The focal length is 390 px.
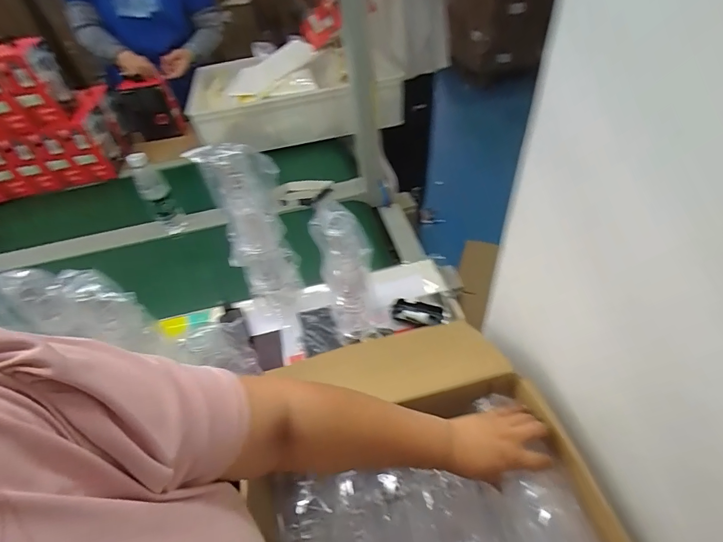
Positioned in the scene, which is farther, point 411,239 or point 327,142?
point 327,142

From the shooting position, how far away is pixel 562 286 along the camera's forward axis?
0.559 metres

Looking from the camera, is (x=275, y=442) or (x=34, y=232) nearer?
(x=275, y=442)

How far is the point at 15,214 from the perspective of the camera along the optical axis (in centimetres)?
148.9

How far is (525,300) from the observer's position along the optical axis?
0.585 meters

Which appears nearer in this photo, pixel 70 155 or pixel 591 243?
pixel 591 243

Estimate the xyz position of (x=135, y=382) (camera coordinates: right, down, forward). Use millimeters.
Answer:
(-151, 75, 261)

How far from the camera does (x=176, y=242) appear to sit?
111.8cm

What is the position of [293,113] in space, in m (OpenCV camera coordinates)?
(-0.222, -0.516, 1.279)

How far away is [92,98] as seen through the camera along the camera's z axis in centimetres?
131.4

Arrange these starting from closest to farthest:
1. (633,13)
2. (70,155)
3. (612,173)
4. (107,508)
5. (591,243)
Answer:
(107,508)
(633,13)
(612,173)
(591,243)
(70,155)

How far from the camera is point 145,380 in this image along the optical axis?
26.9 cm

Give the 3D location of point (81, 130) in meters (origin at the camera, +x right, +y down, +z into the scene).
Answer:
(-0.891, -0.447, 1.241)

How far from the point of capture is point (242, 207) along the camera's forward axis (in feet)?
2.041

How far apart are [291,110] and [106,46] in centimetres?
84.8

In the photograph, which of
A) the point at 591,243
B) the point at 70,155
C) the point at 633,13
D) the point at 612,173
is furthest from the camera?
the point at 70,155

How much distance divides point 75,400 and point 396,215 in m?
1.021

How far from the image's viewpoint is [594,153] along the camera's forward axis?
45.2 cm

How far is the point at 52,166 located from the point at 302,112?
84.3cm

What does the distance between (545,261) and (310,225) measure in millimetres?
355

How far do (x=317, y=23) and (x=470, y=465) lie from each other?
1.352 m

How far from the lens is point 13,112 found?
3.804 ft

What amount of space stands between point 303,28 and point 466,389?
1.372m
